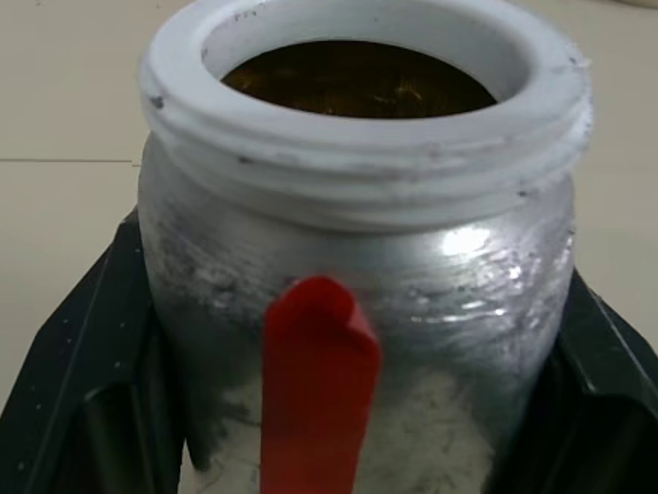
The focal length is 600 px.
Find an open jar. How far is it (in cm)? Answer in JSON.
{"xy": [358, 256], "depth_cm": 5.3}
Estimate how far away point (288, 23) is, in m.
0.070
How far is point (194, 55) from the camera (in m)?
0.060
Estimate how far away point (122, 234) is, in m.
0.076
